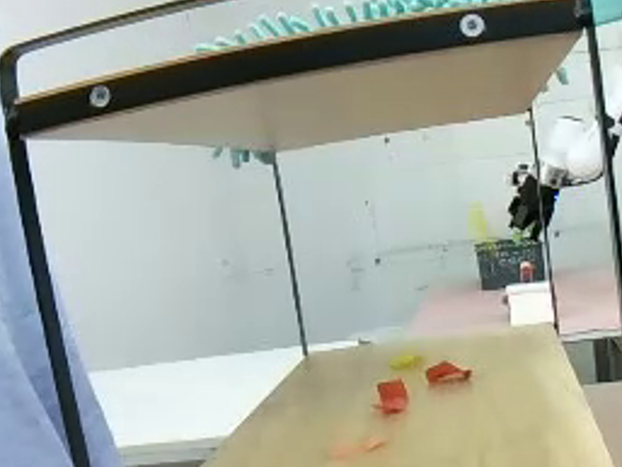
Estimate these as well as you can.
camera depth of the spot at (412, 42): 29.9 centimetres
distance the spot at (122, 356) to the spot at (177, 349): 40.7 centimetres
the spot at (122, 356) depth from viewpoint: 247.1 centimetres
